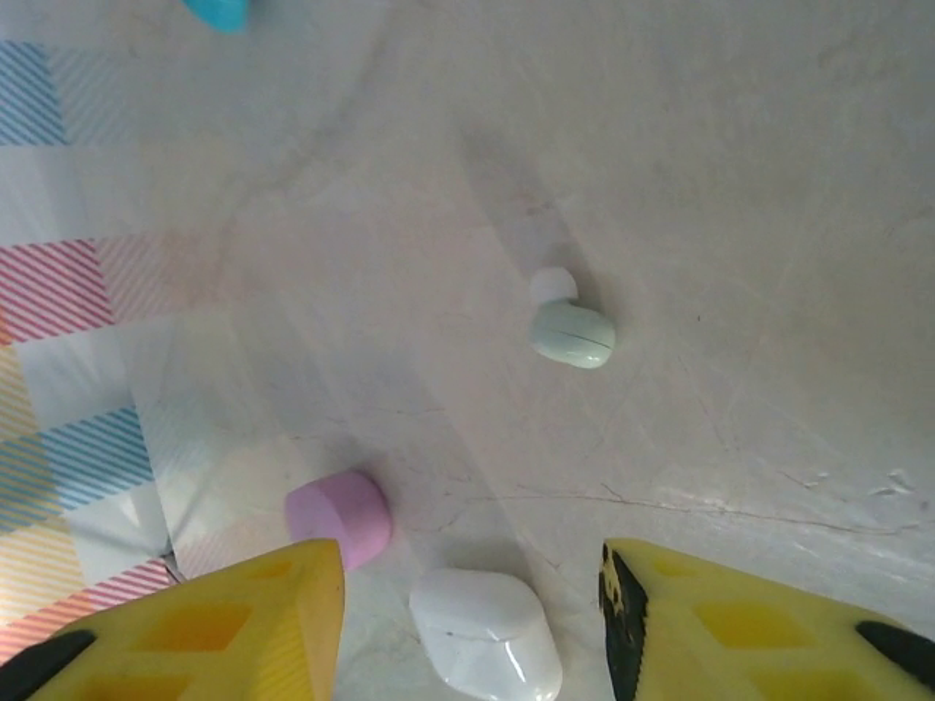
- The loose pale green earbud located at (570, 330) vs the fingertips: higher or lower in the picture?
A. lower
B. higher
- B
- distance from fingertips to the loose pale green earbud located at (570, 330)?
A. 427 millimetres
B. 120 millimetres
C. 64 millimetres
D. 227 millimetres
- C
